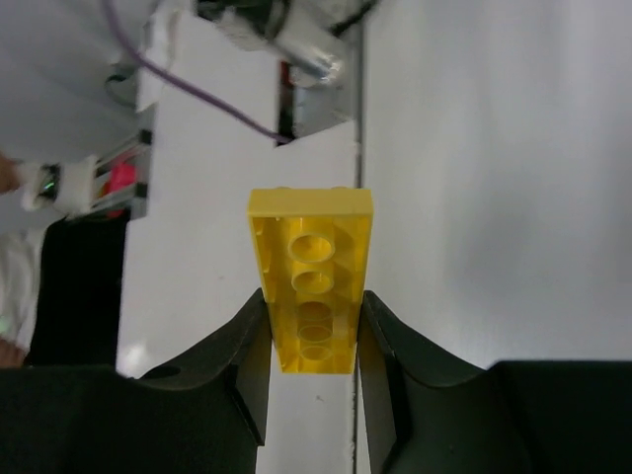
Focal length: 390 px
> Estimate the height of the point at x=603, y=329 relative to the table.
0.0 cm
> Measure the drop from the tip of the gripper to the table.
19.5 cm
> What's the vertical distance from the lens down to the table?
30.4 cm
